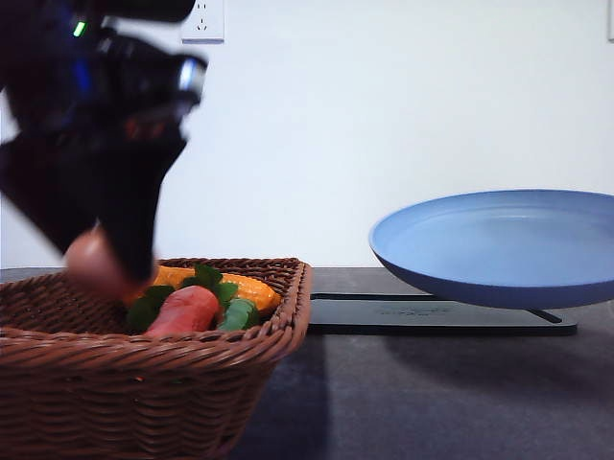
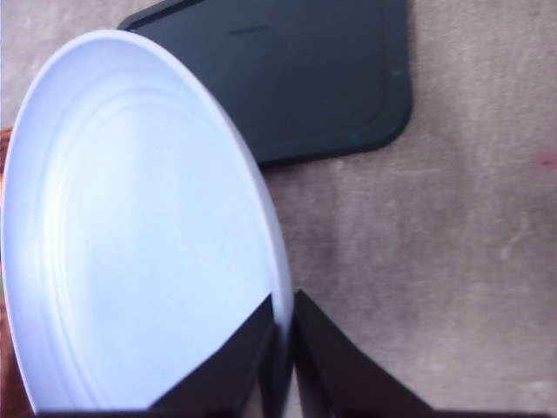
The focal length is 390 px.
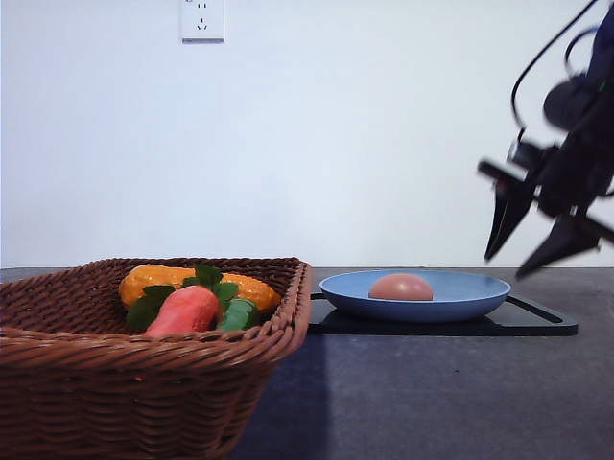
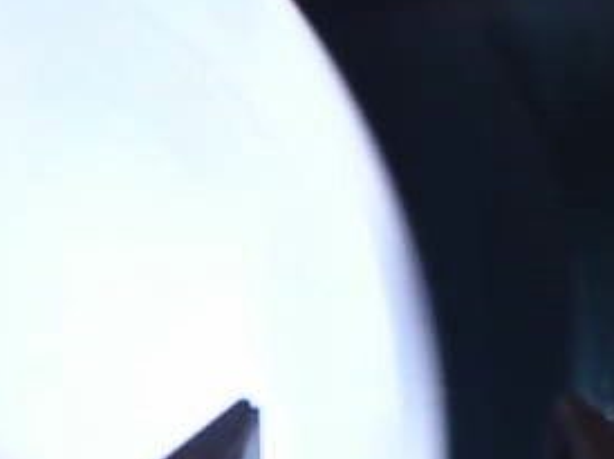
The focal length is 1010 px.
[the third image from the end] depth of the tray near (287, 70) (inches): 10.2
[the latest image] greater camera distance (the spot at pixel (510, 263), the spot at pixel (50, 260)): spot at pixel (50, 260)
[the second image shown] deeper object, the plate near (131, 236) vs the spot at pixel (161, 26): spot at pixel (161, 26)
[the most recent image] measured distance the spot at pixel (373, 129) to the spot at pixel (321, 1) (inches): 1.0
